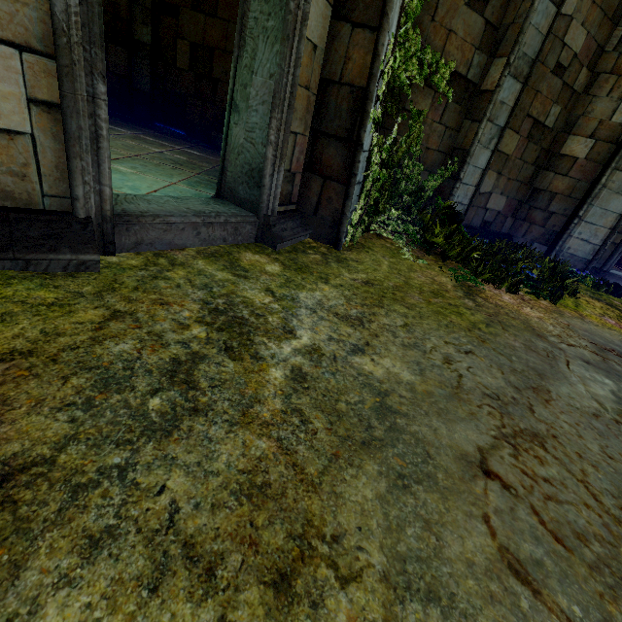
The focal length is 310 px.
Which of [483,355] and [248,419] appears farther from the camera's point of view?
[483,355]

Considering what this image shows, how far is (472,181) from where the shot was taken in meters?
6.74

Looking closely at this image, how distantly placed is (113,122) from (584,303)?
1117cm

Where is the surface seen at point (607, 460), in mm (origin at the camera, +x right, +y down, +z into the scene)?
(1915, 962, 2006)

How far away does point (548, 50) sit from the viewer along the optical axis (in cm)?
655

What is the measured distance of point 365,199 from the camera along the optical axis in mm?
4504

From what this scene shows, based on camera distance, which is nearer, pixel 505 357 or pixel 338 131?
pixel 505 357

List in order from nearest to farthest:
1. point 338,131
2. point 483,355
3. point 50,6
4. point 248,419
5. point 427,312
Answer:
point 248,419, point 50,6, point 483,355, point 427,312, point 338,131

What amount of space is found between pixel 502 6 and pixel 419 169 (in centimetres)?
302

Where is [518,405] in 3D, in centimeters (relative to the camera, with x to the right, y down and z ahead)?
(149, 68, 224)

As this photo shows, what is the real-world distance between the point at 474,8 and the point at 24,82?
695cm

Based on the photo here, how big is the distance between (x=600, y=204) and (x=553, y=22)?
4.15m

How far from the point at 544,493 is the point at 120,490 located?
2.00 metres

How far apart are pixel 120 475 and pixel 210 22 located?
1059cm

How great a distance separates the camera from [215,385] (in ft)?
5.70

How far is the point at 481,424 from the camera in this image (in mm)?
1964

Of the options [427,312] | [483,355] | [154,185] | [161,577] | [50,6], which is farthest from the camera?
[154,185]

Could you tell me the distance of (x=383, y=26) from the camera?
3283 mm

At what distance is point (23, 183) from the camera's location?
217 cm

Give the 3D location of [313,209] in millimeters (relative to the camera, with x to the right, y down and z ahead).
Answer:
(34, -1435, 4395)

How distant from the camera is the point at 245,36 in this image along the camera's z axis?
316cm

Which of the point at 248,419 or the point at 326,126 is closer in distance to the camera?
the point at 248,419

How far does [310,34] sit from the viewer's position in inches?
129
